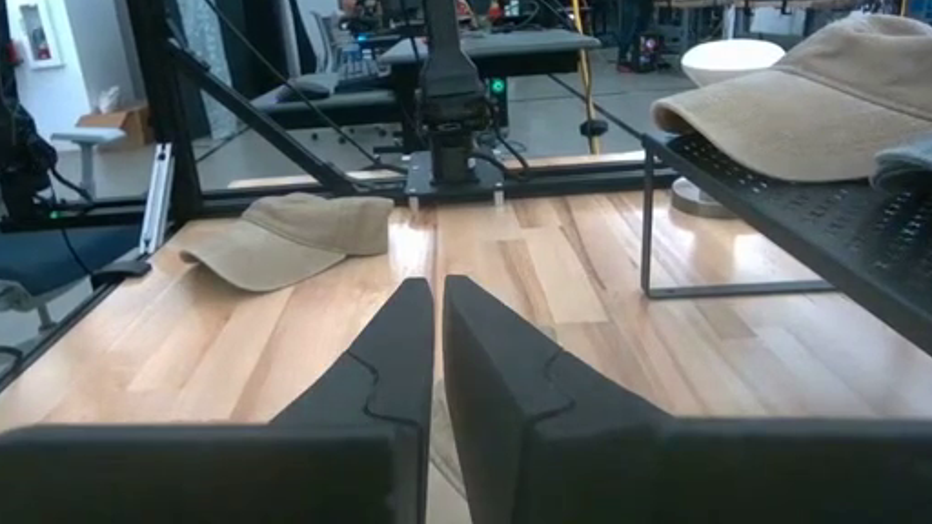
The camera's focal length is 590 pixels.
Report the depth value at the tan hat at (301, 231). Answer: Approximately 60.4 cm
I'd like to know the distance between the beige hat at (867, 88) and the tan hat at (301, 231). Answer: Approximately 45.9 cm
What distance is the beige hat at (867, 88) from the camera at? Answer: Approximately 31.7 cm
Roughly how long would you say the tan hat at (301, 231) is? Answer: Approximately 19.8 cm
